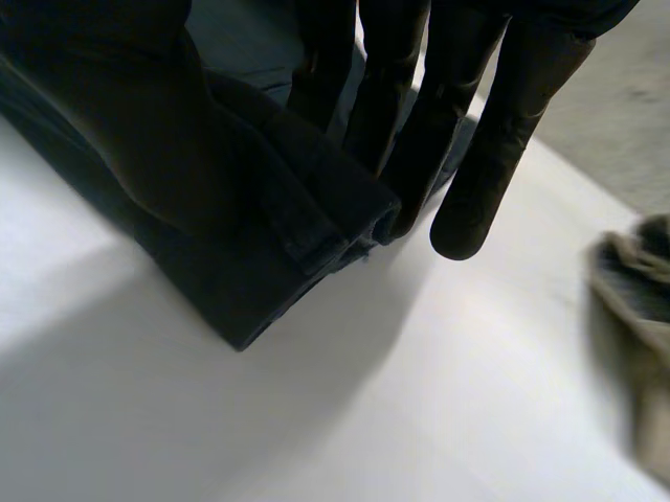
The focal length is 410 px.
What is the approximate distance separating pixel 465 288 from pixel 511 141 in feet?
0.35

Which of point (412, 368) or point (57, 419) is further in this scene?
point (412, 368)

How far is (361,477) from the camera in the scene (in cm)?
11.8

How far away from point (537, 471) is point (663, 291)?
15.6cm

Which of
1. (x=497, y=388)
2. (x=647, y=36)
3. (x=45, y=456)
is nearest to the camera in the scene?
(x=45, y=456)

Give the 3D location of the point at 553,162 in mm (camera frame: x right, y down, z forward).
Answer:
(278, -107, 513)

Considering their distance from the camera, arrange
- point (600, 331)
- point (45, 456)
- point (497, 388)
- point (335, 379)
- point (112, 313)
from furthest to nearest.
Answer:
point (600, 331)
point (497, 388)
point (335, 379)
point (112, 313)
point (45, 456)

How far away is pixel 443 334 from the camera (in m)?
0.18

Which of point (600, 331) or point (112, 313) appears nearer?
point (112, 313)

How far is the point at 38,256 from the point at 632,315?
0.851 feet

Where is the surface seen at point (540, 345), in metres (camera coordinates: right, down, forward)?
(0.106, 0.050, 0.207)

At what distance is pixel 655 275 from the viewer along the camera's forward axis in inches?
9.74

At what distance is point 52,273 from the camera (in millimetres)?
115

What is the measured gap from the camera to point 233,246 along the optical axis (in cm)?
11.6

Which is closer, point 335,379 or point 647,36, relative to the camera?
point 335,379

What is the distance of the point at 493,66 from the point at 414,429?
1.836 feet

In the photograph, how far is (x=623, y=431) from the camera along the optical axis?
0.624 feet

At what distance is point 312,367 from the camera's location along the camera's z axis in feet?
0.44

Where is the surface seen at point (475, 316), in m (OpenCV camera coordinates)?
(0.069, 0.033, 0.198)

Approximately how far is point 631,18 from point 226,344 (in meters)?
0.60

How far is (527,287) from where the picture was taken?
242 millimetres

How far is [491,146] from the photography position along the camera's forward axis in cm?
11.7
